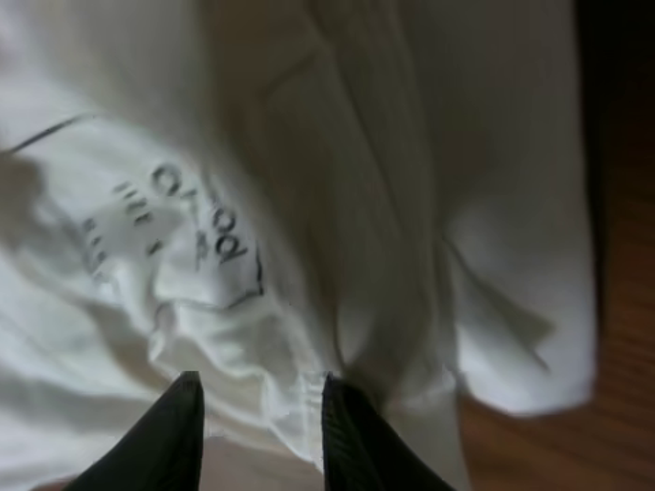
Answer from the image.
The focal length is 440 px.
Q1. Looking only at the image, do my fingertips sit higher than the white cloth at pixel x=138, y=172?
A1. no

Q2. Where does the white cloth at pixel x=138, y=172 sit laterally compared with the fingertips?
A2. left by 3 centimetres

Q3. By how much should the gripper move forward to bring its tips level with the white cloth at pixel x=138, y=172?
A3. 4 centimetres

